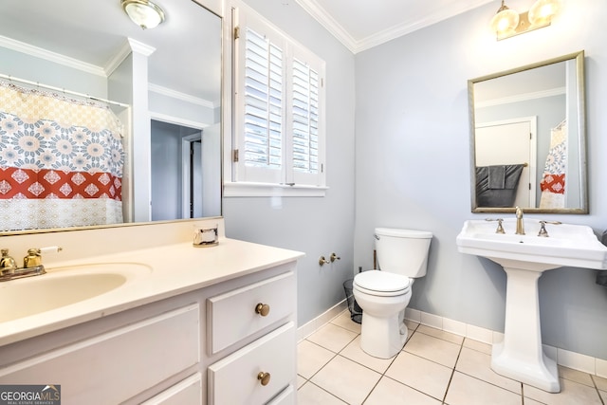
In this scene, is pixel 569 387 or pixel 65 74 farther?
pixel 569 387

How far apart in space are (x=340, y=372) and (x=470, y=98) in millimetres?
2051

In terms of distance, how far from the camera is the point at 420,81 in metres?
2.07

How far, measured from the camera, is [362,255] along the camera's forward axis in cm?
238

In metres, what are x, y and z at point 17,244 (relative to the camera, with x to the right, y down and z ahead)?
(-0.89, 0.13, 0.79)

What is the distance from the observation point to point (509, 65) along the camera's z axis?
5.73 feet

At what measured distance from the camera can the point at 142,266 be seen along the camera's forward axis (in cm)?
82

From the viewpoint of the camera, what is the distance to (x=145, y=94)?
110 cm

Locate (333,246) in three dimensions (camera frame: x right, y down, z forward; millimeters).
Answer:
(252, 367, 2154)

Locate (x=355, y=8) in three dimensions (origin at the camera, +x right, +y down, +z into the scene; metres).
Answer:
(0.39, -1.45, 1.91)

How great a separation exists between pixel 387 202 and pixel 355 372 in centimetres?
131

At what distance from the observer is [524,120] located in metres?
1.71

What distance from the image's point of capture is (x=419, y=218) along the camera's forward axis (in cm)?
208

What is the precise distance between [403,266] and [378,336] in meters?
0.56

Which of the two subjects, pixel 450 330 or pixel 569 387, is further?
pixel 450 330

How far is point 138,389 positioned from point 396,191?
2058 mm

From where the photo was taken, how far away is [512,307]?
4.98 feet

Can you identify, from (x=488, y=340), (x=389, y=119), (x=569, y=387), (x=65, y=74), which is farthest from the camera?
(x=389, y=119)

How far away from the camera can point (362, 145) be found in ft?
7.77

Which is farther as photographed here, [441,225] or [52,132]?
[441,225]

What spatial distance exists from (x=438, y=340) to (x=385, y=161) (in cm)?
144

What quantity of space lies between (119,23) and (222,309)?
118cm

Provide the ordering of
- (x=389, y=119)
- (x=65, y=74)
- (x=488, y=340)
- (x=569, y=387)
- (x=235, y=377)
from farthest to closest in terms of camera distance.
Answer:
(x=389, y=119) > (x=488, y=340) > (x=569, y=387) > (x=65, y=74) > (x=235, y=377)
